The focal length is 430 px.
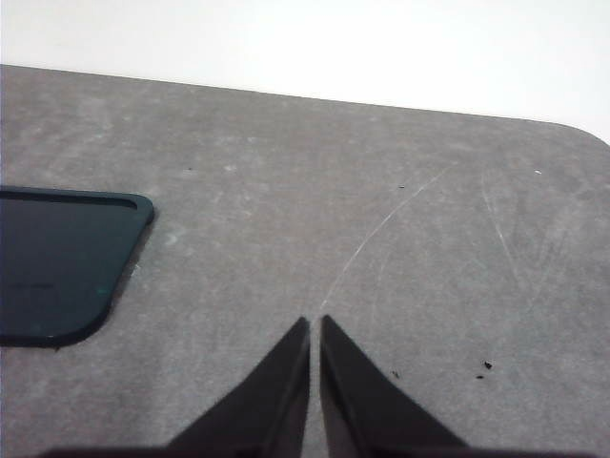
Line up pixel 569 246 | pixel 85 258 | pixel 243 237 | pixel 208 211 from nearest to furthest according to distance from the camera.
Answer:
pixel 85 258 → pixel 243 237 → pixel 208 211 → pixel 569 246

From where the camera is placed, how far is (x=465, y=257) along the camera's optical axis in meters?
0.371

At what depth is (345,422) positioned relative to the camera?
0.271ft

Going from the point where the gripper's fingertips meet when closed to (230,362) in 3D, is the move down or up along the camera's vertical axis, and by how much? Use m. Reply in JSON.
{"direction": "down", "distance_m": 0.049}

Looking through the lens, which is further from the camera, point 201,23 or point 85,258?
point 201,23

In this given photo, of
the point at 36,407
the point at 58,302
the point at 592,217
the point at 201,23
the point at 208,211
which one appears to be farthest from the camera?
the point at 201,23

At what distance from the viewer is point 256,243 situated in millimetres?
351

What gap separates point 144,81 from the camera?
0.658 meters

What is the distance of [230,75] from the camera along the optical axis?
2.182 feet

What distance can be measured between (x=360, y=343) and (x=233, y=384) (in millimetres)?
84

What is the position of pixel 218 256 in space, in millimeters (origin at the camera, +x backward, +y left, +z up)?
(-331, 73, -22)

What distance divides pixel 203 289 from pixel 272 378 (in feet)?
0.730

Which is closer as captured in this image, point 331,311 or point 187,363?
point 187,363

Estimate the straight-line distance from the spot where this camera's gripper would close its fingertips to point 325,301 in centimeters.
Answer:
18.2

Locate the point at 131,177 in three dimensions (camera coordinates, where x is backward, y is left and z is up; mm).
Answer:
(-413, 174, 48)

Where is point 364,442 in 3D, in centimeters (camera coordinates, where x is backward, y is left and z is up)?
(-6.8, -0.8, -3.4)

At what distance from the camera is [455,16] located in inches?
24.27

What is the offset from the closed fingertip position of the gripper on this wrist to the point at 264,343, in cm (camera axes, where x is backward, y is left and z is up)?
(-14.2, 3.1, -4.2)

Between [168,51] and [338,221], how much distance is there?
1.425ft

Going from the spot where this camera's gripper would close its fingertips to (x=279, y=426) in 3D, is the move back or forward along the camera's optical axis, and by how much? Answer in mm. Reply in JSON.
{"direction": "back", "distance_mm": 46}

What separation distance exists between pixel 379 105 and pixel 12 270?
1.851ft

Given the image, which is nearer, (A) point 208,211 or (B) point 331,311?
(B) point 331,311

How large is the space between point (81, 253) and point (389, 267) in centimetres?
23.0

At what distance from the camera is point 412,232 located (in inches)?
15.48

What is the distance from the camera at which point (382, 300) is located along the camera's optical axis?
312mm

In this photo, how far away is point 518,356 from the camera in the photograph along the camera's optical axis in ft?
0.926

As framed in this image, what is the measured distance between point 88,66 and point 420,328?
0.637 metres
